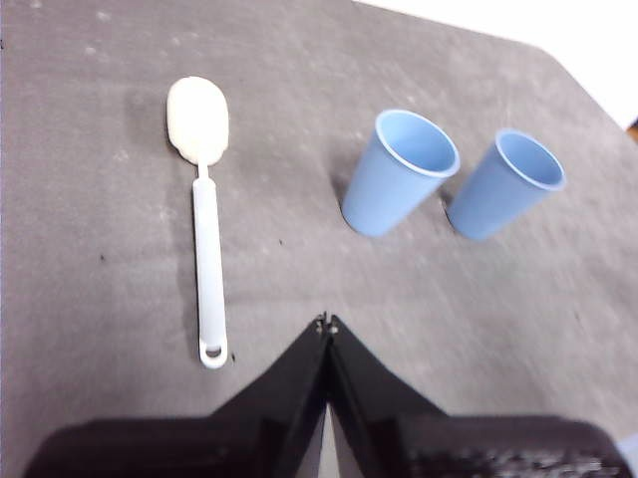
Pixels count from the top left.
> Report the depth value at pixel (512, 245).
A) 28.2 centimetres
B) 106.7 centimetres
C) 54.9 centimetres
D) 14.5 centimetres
C) 54.9 centimetres
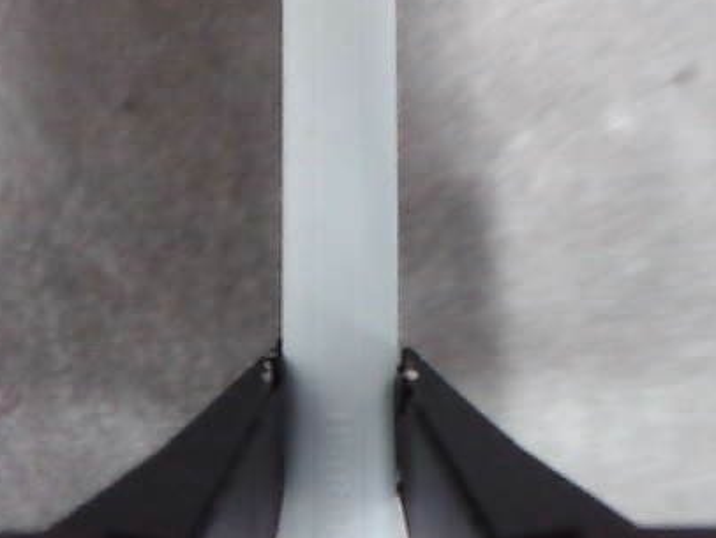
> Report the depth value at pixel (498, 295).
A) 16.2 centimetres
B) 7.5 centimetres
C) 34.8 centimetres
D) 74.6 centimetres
A) 16.2 centimetres
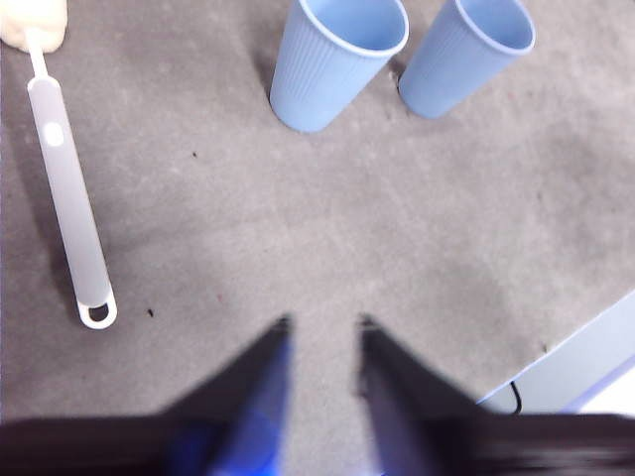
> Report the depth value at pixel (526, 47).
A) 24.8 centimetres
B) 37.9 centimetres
B) 37.9 centimetres
